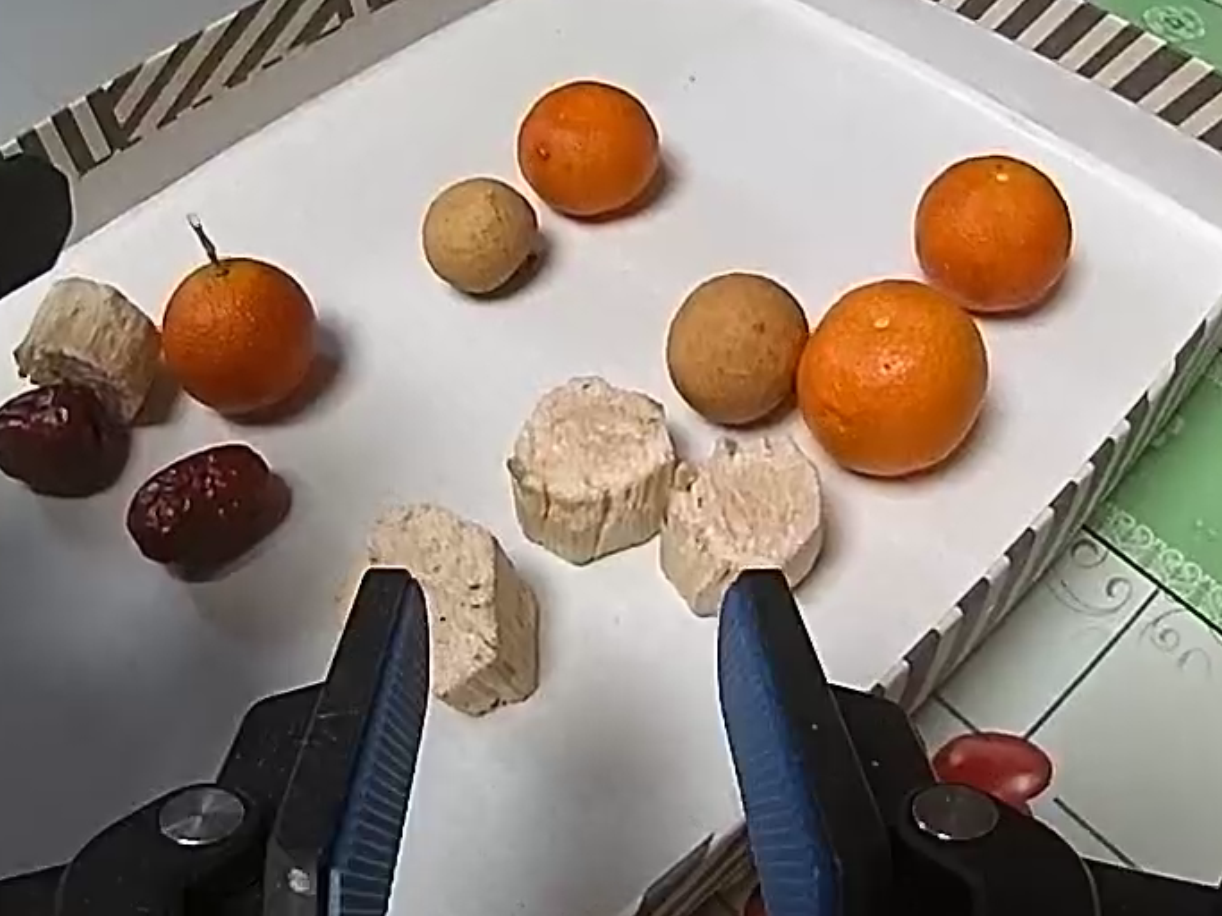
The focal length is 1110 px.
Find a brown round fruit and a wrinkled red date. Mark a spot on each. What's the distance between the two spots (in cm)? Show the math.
Brown round fruit: pixel (739, 326), depth ≈ 19.2 cm
Wrinkled red date: pixel (212, 505), depth ≈ 19.3 cm
Difference in the image plane ≈ 10.0 cm
Depth difference = 19.3 - 19.2 = 0.1 cm
Total distance = √(difference in the image plane² + depth difference²) = √(10.0² + 0.1²) = 10.0 cm
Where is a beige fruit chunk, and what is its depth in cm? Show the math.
Location: (591, 464)
Edges: (560, 557), (622, 390)
Size in pixels = √((622 - 560)² + (557 - 390)²) = 178 px
Actual size ≈ 3.1 cm
Depth = focal length · actual size / size in pixels = 1110 · 3.1 / 178 = 19.3 cm
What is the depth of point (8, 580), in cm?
20.2
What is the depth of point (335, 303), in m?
0.243
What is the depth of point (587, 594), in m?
0.185
